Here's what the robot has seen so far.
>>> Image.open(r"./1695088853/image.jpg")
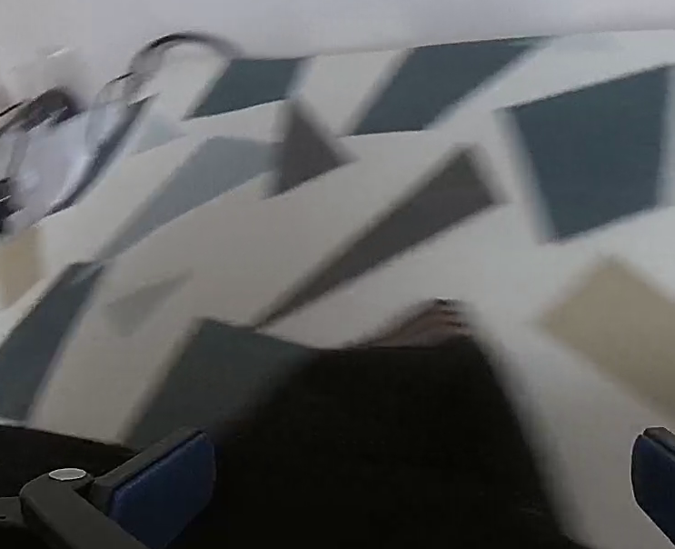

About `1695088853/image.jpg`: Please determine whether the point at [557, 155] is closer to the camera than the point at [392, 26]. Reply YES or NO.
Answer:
YES.
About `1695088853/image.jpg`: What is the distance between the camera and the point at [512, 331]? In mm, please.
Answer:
256 mm.
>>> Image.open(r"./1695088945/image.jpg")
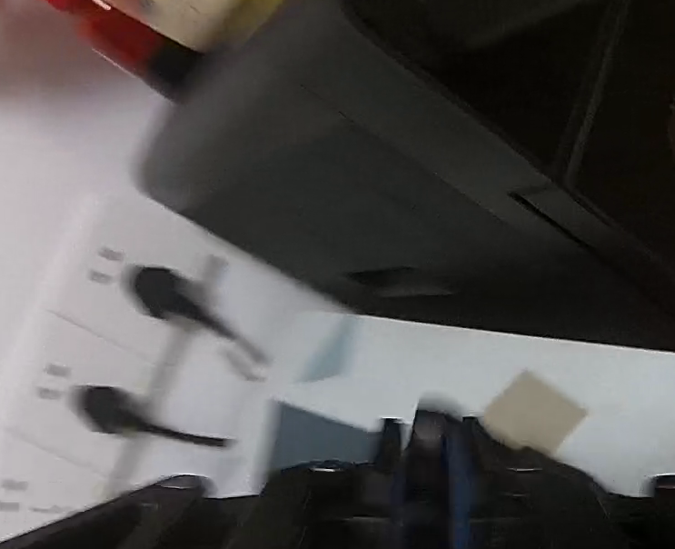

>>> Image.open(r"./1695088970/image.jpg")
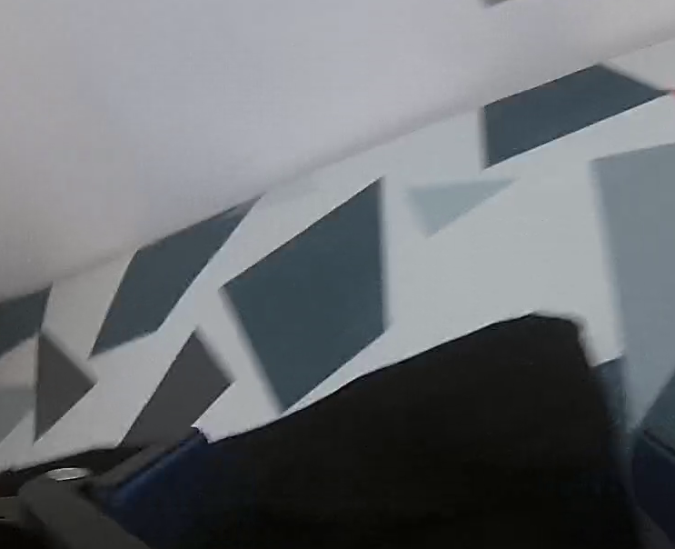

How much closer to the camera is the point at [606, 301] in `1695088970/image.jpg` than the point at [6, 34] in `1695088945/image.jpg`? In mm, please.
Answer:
169 mm.
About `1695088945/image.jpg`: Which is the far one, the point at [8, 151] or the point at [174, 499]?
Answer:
The point at [8, 151].
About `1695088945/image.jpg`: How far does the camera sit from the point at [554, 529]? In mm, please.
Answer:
75 mm.
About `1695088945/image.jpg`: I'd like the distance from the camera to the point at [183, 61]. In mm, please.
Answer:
328 mm.
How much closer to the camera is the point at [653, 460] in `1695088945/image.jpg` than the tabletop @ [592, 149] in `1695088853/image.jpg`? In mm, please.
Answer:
129 mm.
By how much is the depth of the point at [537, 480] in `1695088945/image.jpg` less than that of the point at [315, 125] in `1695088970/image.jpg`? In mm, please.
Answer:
347 mm.
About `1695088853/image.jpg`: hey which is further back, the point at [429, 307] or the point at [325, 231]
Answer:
The point at [325, 231].
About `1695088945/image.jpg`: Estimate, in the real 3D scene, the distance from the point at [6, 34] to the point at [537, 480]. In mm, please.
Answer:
452 mm.
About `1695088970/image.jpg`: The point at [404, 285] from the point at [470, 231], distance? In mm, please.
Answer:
41 mm.
